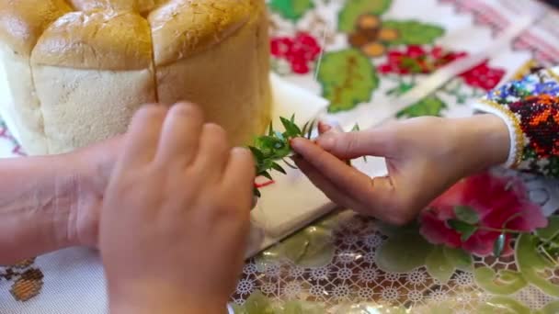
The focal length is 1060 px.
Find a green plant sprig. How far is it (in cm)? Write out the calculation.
Position in the image: (279, 147)
Edges: (256, 165), (356, 124)
Span in the image = sqrt((356 - 256)^2 + (165 - 124)^2) = 108 px
Physical span: about 8.3 cm
Depth = focal length * physical span / span in the image = 1060 * 8.3 / 108 = 81.5 cm
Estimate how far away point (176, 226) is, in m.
0.703
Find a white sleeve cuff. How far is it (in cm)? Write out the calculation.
Position in the image: (510, 126)
Edges: (488, 100), (521, 157)
Span in the image = sqrt((521 - 488)^2 + (157 - 100)^2) = 66 px
Physical span: about 5.6 cm
Depth = focal length * physical span / span in the image = 1060 * 5.6 / 66 = 89.9 cm
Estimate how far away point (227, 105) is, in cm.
86.6
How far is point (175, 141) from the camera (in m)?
0.709
